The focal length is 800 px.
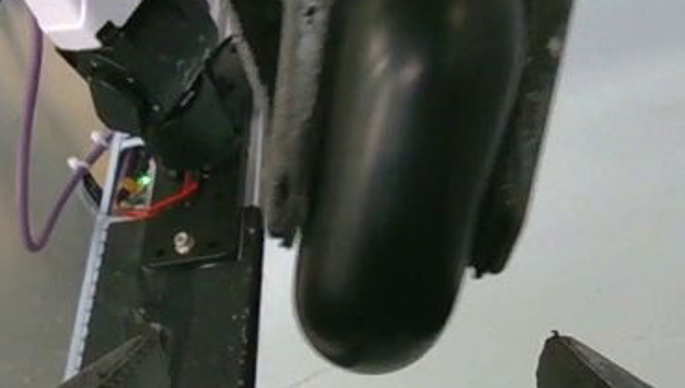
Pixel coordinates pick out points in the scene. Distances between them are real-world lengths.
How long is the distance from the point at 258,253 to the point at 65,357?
0.148 meters

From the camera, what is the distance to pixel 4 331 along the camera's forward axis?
0.563 m

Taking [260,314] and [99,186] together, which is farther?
[99,186]

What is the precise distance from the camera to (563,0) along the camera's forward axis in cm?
11.5

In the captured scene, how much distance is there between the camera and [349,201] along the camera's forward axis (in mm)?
104

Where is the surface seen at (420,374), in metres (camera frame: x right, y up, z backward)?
(0.045, -0.104, -0.453)

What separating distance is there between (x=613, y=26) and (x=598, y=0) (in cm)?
2.8

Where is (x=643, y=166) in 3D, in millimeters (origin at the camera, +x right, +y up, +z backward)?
(183, 16, -485)

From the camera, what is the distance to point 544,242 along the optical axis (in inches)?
18.77

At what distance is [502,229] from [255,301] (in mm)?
417

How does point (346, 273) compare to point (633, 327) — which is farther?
point (633, 327)

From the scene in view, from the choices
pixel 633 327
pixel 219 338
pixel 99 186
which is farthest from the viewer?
pixel 99 186

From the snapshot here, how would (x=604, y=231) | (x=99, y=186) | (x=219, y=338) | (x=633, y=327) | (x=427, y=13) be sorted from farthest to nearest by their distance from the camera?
(x=99, y=186) > (x=219, y=338) > (x=604, y=231) > (x=633, y=327) > (x=427, y=13)

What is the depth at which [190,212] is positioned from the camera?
56.3cm

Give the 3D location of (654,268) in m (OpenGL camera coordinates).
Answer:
(0.176, -0.042, -0.445)

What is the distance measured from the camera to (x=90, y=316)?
0.548 meters

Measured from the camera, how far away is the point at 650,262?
448 millimetres

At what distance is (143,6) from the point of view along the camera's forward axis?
48.3cm

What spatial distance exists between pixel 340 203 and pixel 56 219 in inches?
21.71

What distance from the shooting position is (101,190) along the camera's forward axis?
0.614m

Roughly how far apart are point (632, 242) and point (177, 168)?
0.307 meters

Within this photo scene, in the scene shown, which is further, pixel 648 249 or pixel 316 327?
pixel 648 249

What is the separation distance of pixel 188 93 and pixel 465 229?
0.442 m
